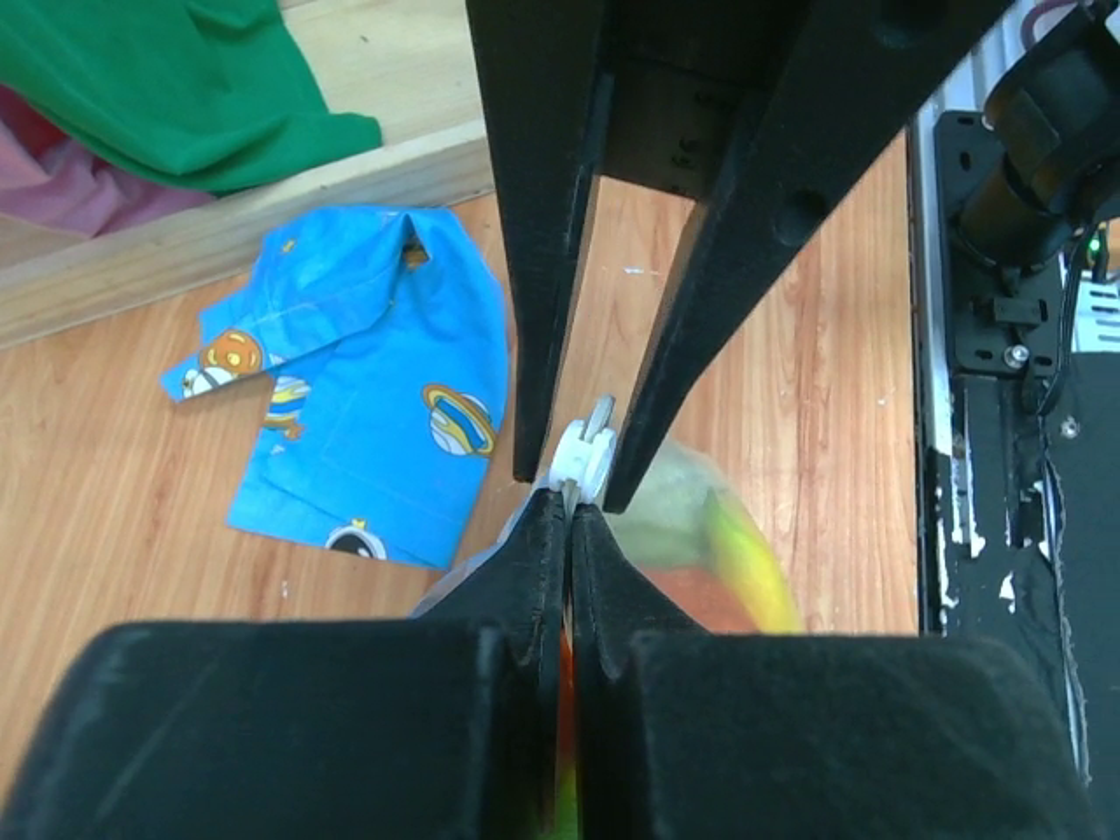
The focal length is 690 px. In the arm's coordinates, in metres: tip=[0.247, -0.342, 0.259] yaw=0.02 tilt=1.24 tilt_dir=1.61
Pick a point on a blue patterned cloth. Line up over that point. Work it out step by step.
Blue patterned cloth: at (350, 385)
Spot straight below the gripper: (598, 617)
Error right in the picture ≈ -0.152 m
Error up in the picture ≈ 0.132 m
Picture right, in the arm's axes = (cos(yaw), sin(yaw)) = (cos(0.02), sin(0.02)) = (1.000, 0.020)
Picture up, in the arm's axes = (-sin(yaw), cos(yaw)) = (-0.020, 1.000)
Move = error right × picture right + error up × picture up = -0.152 × (1.000, 0.020) + 0.132 × (-0.020, 1.000) = (-0.155, 0.129) m
Goal = tip + move = (0.247, -0.342) + (-0.155, 0.129) = (0.092, -0.213) m
Distance to move = √((-0.155)² + 0.129²) = 0.202 m
Lined up before the move (within 0.02 m)? 0.202 ≥ 0.02, so no
